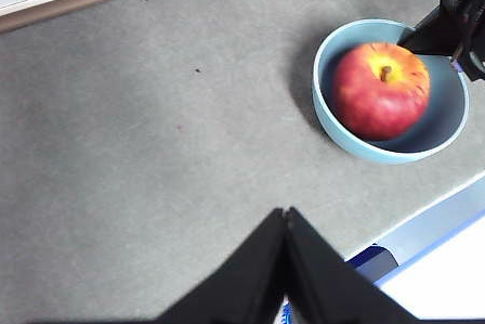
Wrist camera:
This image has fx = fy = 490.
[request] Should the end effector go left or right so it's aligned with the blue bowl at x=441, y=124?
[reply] right
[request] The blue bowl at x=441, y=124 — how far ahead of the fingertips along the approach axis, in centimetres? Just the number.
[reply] 25.2
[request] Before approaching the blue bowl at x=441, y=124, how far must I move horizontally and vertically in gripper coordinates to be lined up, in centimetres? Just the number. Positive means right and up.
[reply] [12.0, -6.2]
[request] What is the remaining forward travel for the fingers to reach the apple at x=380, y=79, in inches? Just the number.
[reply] 9.5
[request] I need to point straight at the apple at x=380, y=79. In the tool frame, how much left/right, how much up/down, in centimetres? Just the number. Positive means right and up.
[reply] [6.9, -2.4]
